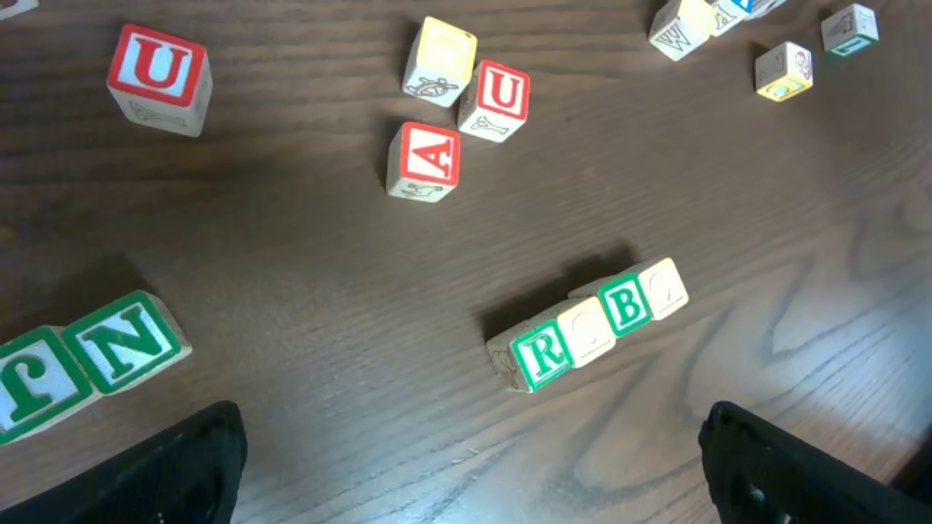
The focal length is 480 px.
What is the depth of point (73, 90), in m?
0.21
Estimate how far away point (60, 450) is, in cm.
18.5
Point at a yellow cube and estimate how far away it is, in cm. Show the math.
Location: (784, 66)
Edges: (773, 50), (794, 94)
Size in the image = sqrt((794 - 773)**2 + (94 - 50)**2) = 49 px
True size ~ 4.0 cm
Distance = focal length * true size / size in the image = 480 * 4.0 / 49 = 39.2 cm
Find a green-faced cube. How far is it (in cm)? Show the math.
Location: (124, 341)
Edges: (105, 306), (147, 377)
Size in the image = sqrt((147 - 105)**2 + (377 - 306)**2) = 82 px
True size ~ 3.1 cm
Distance = focal length * true size / size in the image = 480 * 3.1 / 82 = 18.1 cm
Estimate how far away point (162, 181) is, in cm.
21.4
